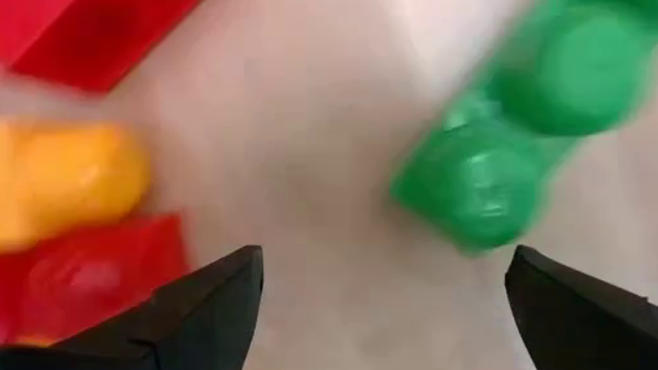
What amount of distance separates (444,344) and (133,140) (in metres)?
0.116

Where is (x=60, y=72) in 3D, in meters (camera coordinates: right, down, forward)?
(-0.070, -0.029, 0.112)

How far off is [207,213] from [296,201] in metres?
0.030

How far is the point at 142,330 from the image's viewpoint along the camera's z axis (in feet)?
0.205

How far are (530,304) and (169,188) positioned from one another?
0.360 ft

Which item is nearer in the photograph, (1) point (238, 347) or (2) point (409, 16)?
(1) point (238, 347)

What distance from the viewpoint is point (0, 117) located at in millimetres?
140

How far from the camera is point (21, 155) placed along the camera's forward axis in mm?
110

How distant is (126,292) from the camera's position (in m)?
0.111

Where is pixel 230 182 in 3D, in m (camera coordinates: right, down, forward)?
(-0.031, -0.001, 0.135)

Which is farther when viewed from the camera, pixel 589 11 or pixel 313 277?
pixel 313 277

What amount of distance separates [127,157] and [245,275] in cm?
5.5

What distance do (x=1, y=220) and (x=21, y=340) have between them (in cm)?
3.2

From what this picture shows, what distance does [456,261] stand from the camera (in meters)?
0.132

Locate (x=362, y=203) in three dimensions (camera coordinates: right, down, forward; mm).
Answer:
(11, 6, 132)

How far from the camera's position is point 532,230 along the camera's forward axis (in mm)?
128

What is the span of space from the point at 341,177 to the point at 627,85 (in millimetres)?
77

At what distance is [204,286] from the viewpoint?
0.258ft

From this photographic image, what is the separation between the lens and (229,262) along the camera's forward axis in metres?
0.092

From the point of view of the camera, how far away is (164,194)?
13.8 cm

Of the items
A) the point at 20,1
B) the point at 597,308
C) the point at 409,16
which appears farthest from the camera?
the point at 409,16

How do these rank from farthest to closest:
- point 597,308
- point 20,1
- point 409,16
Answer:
1. point 409,16
2. point 20,1
3. point 597,308

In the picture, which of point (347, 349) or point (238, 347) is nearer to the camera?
point (238, 347)
